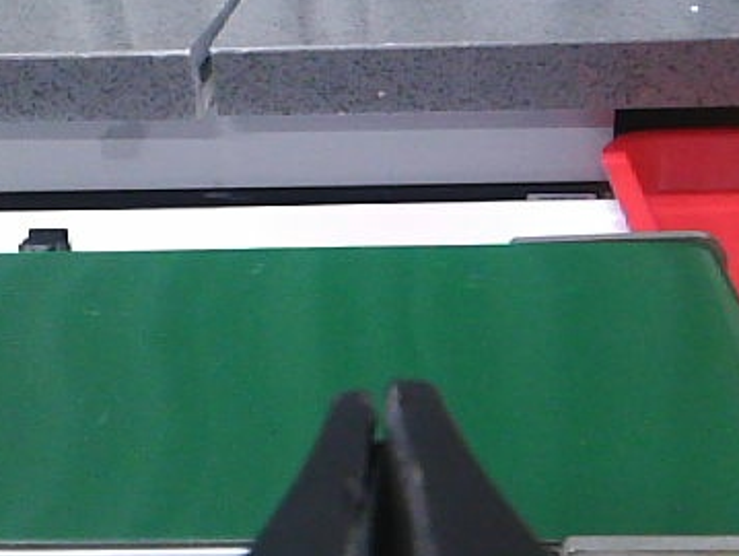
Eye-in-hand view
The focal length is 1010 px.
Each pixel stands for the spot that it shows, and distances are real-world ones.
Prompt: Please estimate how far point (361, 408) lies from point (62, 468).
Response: ~203 millimetres.

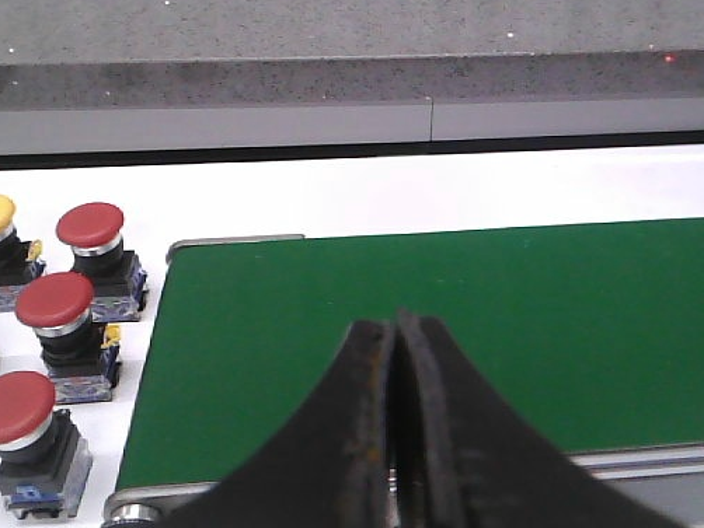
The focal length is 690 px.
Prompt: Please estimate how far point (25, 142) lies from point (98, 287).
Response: ~218 millimetres.

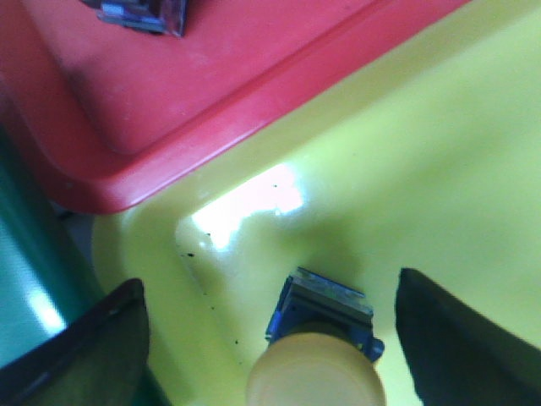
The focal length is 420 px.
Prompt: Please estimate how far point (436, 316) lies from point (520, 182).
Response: ~108 millimetres.

